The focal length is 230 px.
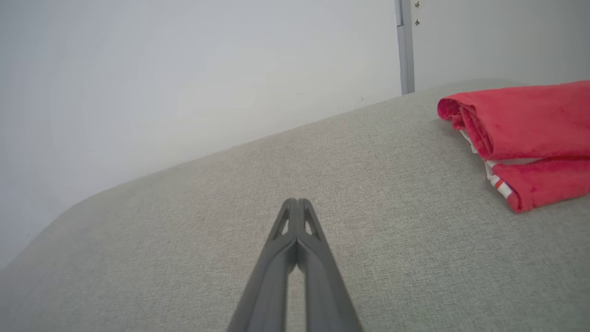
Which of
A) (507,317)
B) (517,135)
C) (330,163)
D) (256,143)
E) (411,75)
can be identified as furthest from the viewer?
(411,75)

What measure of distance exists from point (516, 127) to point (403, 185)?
0.368 feet

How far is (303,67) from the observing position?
56.0cm

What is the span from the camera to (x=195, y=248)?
0.259 meters

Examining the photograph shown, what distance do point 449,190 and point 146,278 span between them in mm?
330

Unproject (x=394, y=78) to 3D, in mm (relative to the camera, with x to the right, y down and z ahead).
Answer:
(253, -222, 576)

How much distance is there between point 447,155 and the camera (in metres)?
0.249

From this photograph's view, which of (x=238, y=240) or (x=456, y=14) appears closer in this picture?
(x=238, y=240)

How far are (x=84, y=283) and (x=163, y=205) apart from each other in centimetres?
13.6

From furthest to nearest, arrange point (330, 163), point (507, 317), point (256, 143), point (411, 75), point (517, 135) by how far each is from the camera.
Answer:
1. point (411, 75)
2. point (256, 143)
3. point (330, 163)
4. point (517, 135)
5. point (507, 317)

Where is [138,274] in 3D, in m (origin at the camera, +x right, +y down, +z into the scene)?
(-0.181, 0.126, 0.260)

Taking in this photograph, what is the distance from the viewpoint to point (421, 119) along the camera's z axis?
1.071 feet

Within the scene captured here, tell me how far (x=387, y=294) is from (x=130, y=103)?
693 millimetres

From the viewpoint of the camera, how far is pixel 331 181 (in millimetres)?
270

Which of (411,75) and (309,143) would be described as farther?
(411,75)

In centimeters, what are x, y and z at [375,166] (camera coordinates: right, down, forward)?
(9.5, 0.1, 26.8)

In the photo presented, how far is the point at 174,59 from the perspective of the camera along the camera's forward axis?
0.536 meters

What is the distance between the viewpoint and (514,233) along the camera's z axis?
169 millimetres

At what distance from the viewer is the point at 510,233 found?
17.0 cm

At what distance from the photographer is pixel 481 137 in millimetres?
222

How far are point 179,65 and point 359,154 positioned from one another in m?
0.495

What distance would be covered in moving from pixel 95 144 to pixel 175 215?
486 millimetres

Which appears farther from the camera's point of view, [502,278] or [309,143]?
[309,143]
